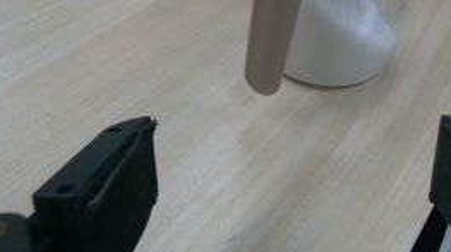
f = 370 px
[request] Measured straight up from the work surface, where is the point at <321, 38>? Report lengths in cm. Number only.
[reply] 3.1
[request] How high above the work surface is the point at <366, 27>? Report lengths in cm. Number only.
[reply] 3.9
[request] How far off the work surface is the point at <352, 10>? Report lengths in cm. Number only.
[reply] 4.8
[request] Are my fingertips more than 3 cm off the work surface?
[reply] yes
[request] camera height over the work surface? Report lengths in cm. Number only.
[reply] 14.8
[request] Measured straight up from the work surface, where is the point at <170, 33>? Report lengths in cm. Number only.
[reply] 0.0
